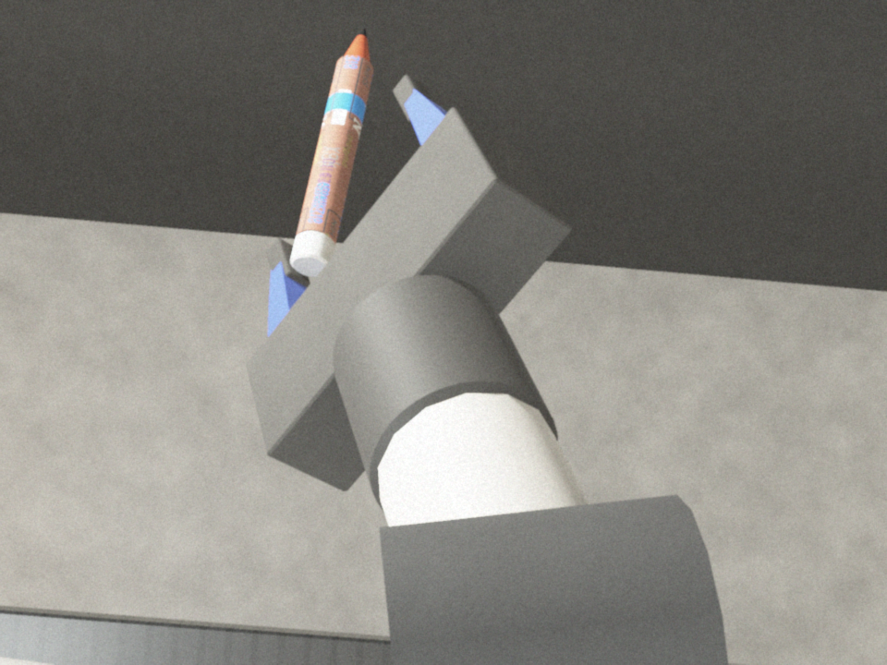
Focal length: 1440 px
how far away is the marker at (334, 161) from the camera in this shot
Approx. 54 centimeters.
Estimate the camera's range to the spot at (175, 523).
Approx. 157 centimeters.
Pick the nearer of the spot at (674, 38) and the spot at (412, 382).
The spot at (412, 382).
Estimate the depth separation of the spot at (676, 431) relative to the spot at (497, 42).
Approx. 74 centimeters.
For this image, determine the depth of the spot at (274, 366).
Approx. 48 centimeters.
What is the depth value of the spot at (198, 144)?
Approx. 119 centimeters.
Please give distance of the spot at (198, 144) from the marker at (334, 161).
Approx. 67 centimeters.
